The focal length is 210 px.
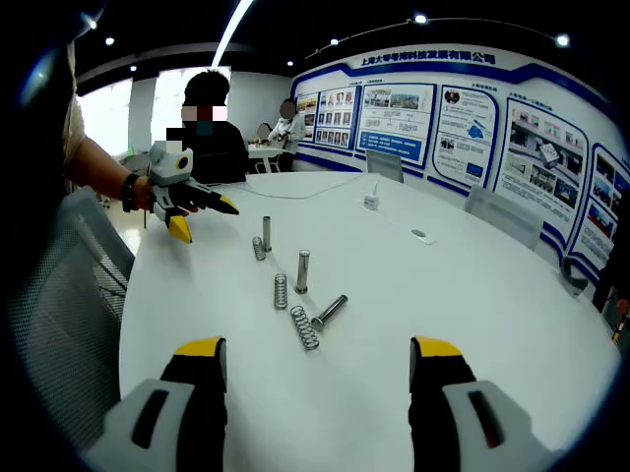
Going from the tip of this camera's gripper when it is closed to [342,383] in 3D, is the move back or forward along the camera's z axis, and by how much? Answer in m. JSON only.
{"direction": "forward", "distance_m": 0.027}

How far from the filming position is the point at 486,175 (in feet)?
4.62

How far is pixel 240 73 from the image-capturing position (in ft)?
10.21

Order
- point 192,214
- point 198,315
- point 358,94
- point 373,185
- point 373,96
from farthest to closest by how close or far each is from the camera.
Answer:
point 358,94 > point 373,96 > point 373,185 > point 192,214 > point 198,315

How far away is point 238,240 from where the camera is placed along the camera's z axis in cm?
34.9

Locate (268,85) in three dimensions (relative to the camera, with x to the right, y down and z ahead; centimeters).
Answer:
(-112.8, -355.2, 357.9)

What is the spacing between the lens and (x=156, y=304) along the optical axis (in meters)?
0.19

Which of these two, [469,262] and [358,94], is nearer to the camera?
[469,262]

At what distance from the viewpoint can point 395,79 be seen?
6.205ft

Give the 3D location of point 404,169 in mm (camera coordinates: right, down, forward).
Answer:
(1034, -884, 2248)

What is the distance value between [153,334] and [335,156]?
3491 millimetres

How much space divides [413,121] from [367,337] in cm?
251.6

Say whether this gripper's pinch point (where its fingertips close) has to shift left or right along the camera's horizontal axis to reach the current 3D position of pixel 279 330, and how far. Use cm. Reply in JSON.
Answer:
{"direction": "left", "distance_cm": 4.5}

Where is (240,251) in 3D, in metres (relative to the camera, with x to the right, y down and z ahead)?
(-0.126, 0.014, 0.320)

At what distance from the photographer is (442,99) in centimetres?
152.0

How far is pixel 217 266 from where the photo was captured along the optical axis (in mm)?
276

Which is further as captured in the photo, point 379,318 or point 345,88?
point 345,88

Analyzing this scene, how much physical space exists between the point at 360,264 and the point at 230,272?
0.654 feet

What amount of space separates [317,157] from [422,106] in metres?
2.25

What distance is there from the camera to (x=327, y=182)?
32.30 inches

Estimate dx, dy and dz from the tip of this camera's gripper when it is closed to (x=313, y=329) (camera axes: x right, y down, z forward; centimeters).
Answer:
(-0.9, 3.0, 8.0)

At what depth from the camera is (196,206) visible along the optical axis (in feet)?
1.07

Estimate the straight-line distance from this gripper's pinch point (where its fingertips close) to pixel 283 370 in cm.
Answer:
7.3

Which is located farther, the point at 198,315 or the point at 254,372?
the point at 198,315

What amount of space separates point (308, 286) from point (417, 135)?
2.40 metres

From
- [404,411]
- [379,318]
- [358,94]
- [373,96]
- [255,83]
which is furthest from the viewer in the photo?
[255,83]

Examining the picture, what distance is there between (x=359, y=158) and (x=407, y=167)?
0.83 metres
